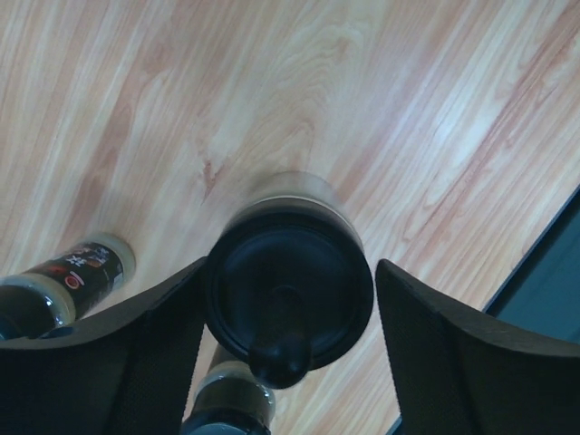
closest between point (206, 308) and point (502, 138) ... point (206, 308)
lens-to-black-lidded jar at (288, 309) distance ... 10.4 cm
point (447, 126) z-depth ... 21.2 cm
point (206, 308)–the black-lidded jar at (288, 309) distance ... 3.5 cm
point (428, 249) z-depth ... 23.1 cm
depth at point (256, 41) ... 20.2 cm
